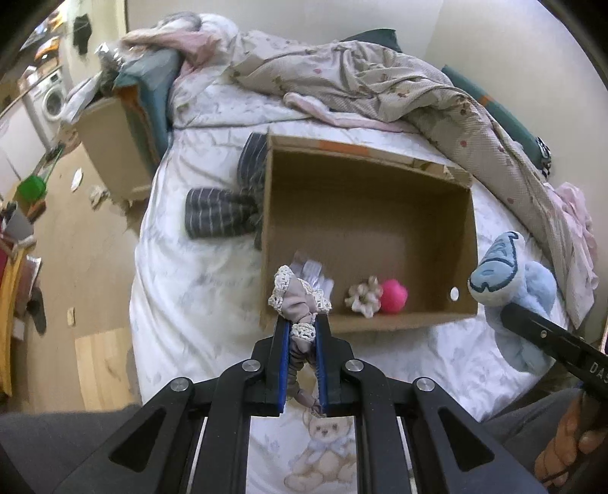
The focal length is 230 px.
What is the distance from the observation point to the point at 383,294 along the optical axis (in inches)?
11.86

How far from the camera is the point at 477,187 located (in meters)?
0.543

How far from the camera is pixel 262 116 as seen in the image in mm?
534

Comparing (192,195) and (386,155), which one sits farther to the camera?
(386,155)

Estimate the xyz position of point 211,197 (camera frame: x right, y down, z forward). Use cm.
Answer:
(-14.7, -9.9, 35.5)

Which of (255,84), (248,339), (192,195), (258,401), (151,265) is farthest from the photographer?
(255,84)

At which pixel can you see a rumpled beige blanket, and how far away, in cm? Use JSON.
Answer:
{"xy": [380, 79], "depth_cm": 57.1}

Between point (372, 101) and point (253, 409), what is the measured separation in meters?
0.789

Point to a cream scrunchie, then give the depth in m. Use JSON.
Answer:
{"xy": [364, 300], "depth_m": 0.298}

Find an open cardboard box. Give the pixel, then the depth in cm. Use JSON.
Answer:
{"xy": [461, 227], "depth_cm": 28.7}

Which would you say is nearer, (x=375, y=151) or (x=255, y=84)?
(x=375, y=151)

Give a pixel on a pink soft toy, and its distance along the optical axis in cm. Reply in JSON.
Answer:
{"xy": [394, 301], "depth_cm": 29.5}

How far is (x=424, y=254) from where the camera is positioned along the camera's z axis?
1.159ft

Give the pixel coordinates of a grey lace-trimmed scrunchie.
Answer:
(298, 300)

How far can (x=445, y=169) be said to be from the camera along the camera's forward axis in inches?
12.70

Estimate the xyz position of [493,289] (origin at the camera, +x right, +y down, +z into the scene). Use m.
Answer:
(0.125, 0.020, 0.114)

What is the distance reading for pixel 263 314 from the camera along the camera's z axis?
0.212 meters

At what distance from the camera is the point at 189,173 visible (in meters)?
0.407

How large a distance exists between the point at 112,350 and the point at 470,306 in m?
0.863

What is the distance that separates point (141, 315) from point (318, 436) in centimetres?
29.3

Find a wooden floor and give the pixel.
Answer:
(76,250)

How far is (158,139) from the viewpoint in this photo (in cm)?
41.6

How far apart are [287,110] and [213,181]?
347mm
